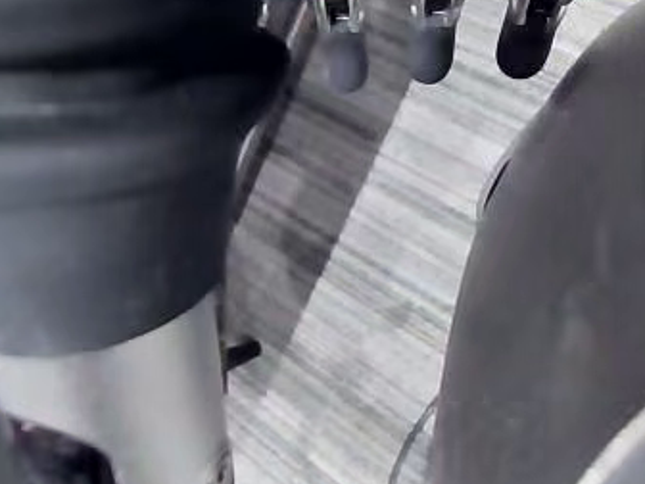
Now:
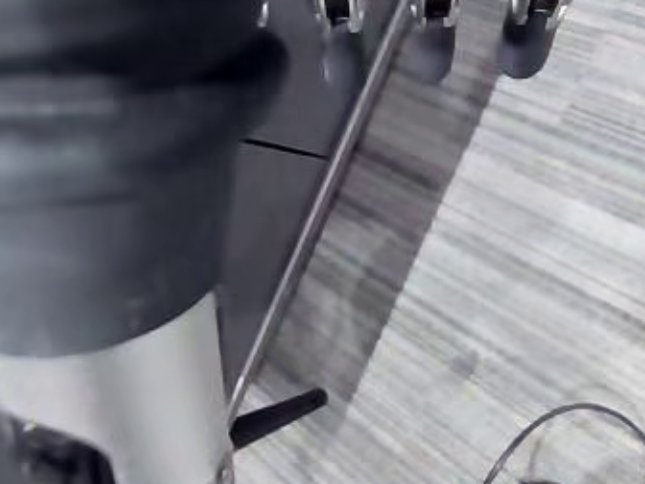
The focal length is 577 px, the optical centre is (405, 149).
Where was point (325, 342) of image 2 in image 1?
[259, 295]
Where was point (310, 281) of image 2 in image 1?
[243, 233]
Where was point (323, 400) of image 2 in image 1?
[256, 351]
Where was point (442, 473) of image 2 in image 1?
[375, 418]
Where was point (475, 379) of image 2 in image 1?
[408, 327]
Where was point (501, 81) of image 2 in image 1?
hidden
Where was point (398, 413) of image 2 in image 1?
[332, 362]
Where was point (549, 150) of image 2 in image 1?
[486, 101]
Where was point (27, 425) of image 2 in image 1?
on the gripper
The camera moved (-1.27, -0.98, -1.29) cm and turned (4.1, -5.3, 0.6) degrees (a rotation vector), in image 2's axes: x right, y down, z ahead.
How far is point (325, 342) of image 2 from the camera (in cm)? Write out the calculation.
Match in image 1: (259, 295)
Lens distortion: small
Without the rotation = (259, 295) rotated by (-4.1, 5.3, -0.6) degrees = (314, 338)
Disparity in x = 314 - 325 = -11 px
Pixels from centre = 314 - 405 = -91 px
Depth = (focal length · move right - pixels from centre · move ahead) / disparity = (577 · (-1.27) - (-91) · (-1.29)) / (-11) = (-732.79 - 117.39) / (-11) = -850.18 / (-11) = 77.3 cm
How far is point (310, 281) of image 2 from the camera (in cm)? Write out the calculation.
Match in image 1: (243, 233)
Lens distortion: small
Without the rotation = (243, 233) rotated by (-4.1, 5.3, -0.6) degrees = (299, 275)
Disparity in x = 299 - 310 = -11 px
Pixels from centre = 299 - 405 = -106 px
Depth = (focal length · move right - pixels from centre · move ahead) / disparity = (577 · (-1.27) - (-106) · (-1.29)) / (-11) = (-732.79 - 136.74) / (-11) = -869.53 / (-11) = 79.0 cm
